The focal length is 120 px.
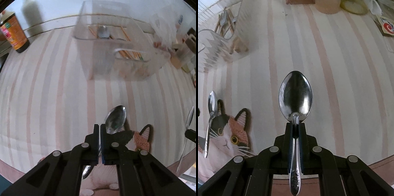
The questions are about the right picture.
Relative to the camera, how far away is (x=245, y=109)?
7.16 inches

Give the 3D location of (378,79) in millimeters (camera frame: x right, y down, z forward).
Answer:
(134, -30, 153)

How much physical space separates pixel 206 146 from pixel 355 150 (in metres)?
0.29

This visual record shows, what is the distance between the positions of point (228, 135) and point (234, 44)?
161 mm

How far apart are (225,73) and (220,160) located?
7.11 inches

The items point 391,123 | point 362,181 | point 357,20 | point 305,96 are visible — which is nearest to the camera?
point 362,181

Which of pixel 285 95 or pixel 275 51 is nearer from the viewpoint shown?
pixel 285 95

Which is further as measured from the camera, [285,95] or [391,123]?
[391,123]

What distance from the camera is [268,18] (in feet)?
0.66

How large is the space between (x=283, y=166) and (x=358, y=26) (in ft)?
0.81

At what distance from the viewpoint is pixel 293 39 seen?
18.4 centimetres

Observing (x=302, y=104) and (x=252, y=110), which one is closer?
(x=302, y=104)

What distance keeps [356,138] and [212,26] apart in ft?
1.49

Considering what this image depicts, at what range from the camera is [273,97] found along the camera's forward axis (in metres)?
0.18

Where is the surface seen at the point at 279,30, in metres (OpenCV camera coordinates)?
(-0.032, -0.127, 0.191)

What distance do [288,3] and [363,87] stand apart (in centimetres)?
23.5

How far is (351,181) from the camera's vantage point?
4.9 centimetres

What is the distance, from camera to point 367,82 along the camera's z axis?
156 mm

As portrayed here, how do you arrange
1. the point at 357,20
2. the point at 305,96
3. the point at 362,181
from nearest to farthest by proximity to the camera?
the point at 362,181 < the point at 305,96 < the point at 357,20

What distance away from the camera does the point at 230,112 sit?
0.19 meters

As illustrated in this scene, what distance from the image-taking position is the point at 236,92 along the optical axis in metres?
0.19

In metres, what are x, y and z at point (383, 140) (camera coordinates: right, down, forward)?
(0.141, 0.069, 0.139)

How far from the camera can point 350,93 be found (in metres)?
0.16
